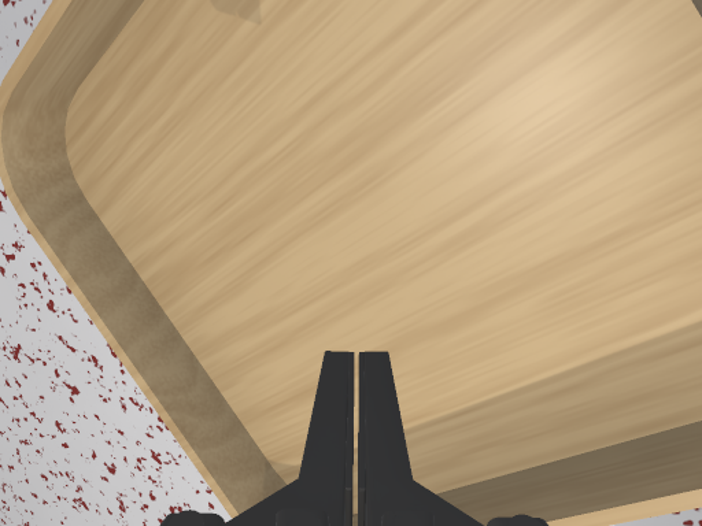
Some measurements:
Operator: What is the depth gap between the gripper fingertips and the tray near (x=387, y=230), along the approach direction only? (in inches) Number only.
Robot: 3.7
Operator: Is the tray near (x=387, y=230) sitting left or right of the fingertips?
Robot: right
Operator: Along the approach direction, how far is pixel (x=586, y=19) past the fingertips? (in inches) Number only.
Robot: 3.1
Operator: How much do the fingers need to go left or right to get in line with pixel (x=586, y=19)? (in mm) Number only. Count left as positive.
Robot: -65
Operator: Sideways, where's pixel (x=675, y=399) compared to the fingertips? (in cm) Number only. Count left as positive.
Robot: -10.6
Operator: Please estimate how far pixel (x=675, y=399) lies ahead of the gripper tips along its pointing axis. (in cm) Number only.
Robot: 5.1
